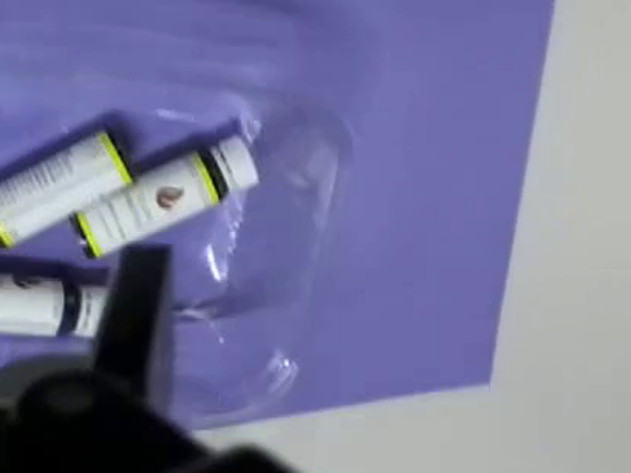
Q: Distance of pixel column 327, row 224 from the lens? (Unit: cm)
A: 52.2 cm
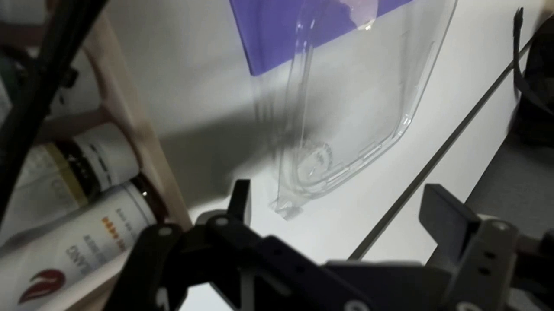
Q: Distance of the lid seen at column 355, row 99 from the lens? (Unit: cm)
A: 23.8 cm
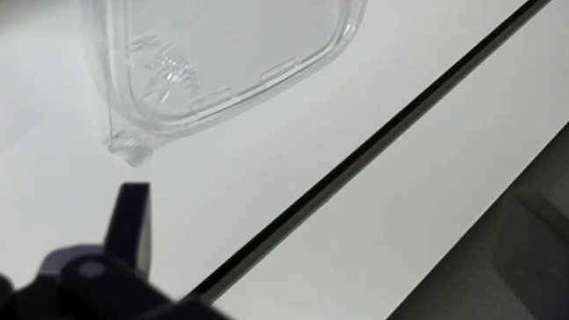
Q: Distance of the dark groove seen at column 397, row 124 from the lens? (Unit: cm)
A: 48.0 cm
